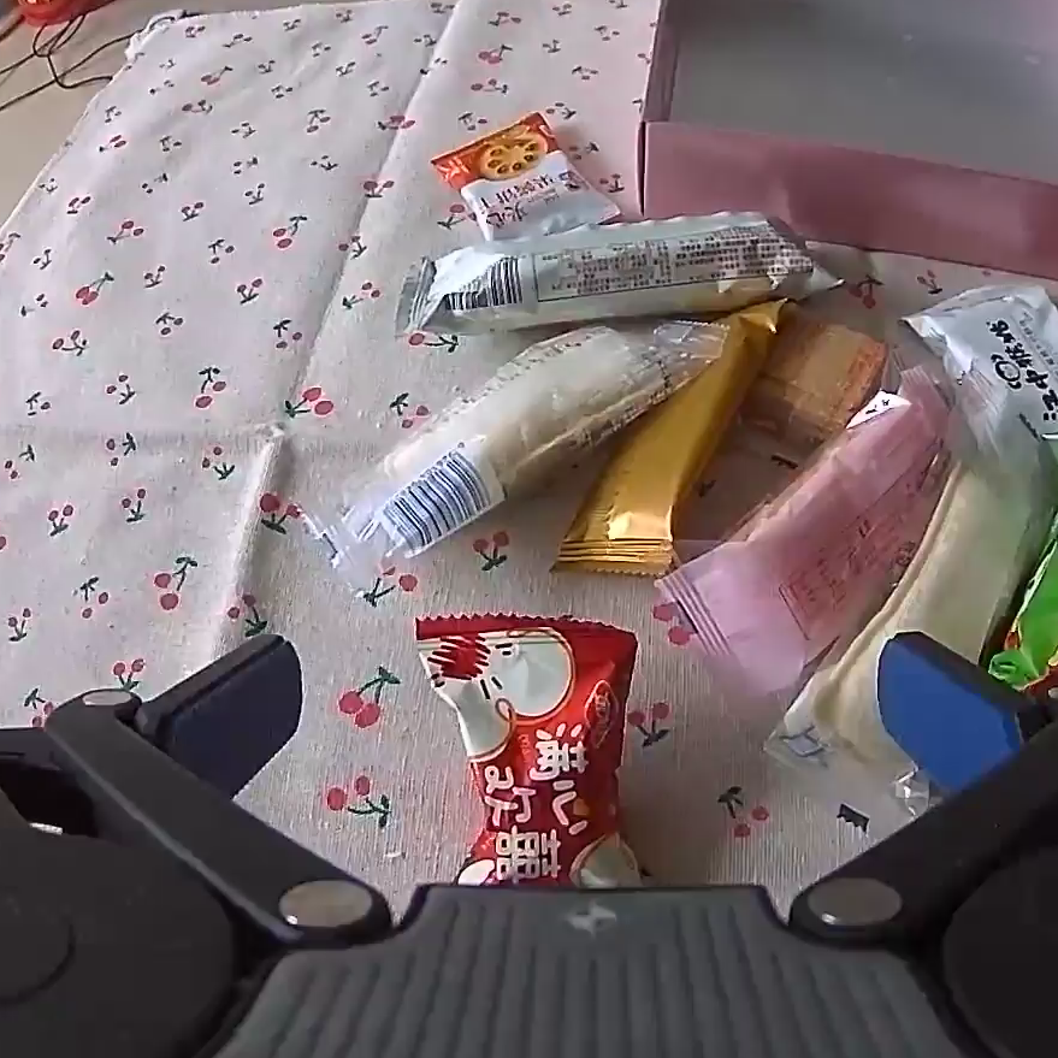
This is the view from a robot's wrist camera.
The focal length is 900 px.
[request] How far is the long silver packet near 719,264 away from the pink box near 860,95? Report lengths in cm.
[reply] approx. 16.9 centimetres
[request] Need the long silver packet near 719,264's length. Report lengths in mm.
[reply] approx. 139 millimetres
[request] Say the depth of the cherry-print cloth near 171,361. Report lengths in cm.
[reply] approx. 30.2 centimetres
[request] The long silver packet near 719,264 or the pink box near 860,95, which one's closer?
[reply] the long silver packet
